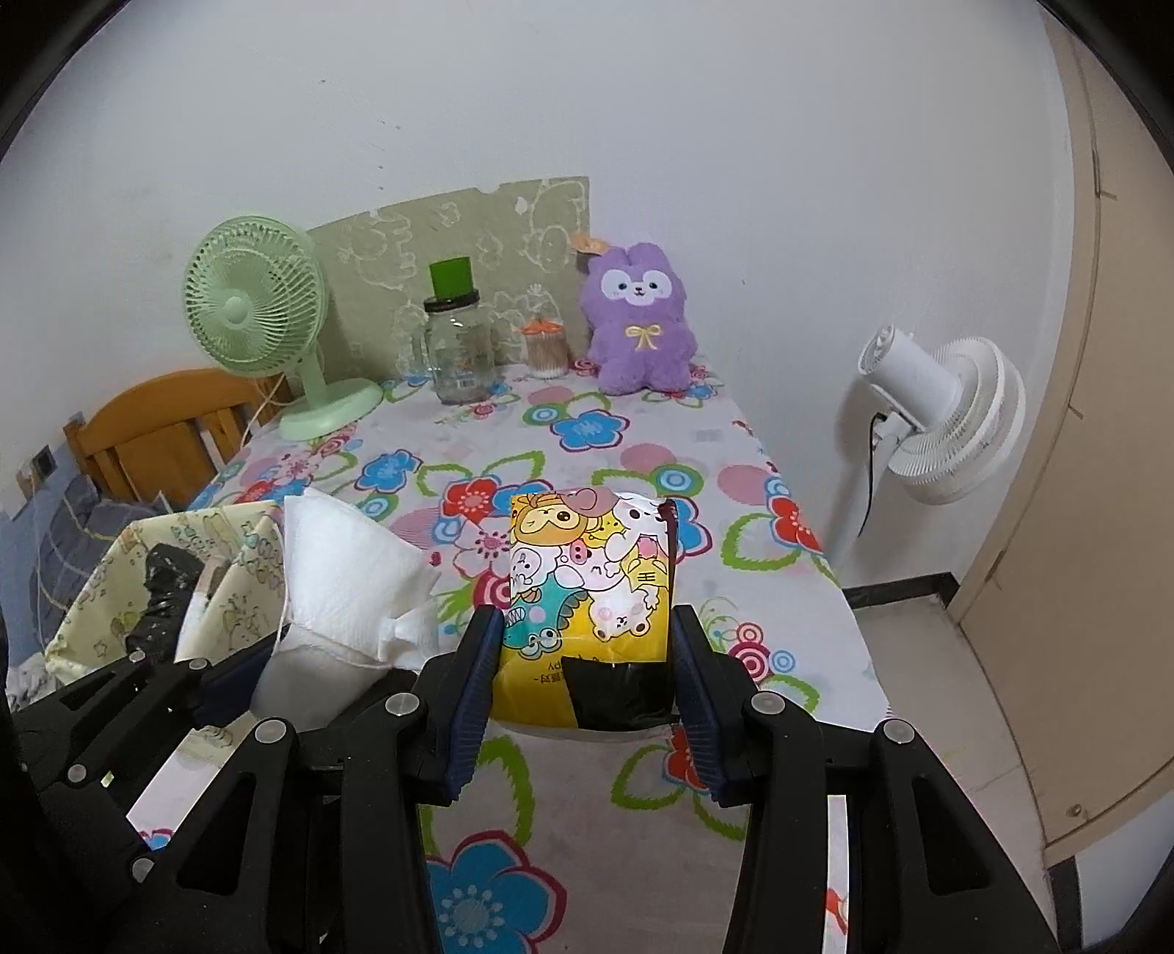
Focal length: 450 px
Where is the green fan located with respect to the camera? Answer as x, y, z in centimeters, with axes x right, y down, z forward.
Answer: -37.3, -25.0, 36.7
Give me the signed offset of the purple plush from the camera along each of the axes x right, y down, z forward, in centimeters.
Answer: 6.3, -25.8, 52.0
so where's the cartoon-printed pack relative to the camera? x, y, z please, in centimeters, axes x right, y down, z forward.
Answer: 0.3, 1.5, 12.2
